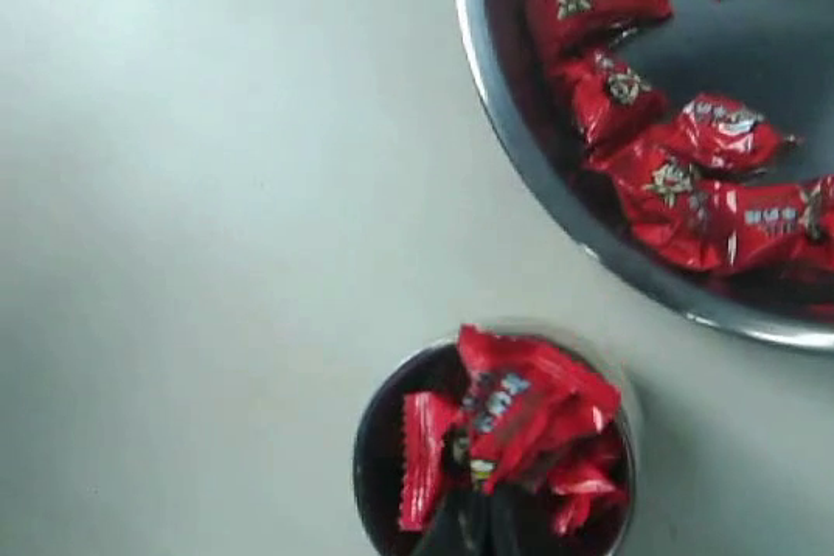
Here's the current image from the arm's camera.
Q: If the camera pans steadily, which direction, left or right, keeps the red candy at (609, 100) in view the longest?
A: right
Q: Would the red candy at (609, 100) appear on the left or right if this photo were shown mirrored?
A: left
